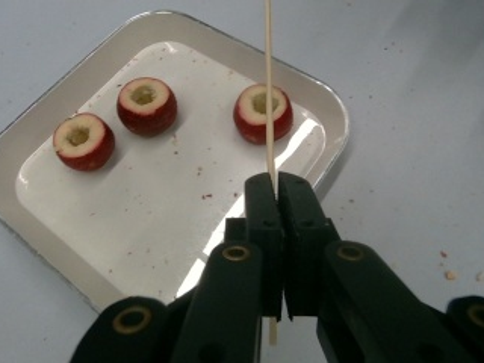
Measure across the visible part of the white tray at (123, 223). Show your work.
Actual span ≈ 15.0 cm
Edge pixels: (49, 260), (246, 45)
Span in pixels = sqrt((246 - 49)^2 + (260 - 45)^2) = 292 px
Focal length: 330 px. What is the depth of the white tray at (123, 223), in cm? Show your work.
Distance from the camera = focal length * actual span / span in pixels = 330 * 15.0 / 292 = 17.0 cm
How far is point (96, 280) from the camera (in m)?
0.152
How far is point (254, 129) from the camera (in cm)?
16.3
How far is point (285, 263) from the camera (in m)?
0.082
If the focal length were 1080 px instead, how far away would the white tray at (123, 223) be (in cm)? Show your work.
Distance from the camera = focal length * actual span / span in pixels = 1080 * 15.0 / 292 = 55.5 cm
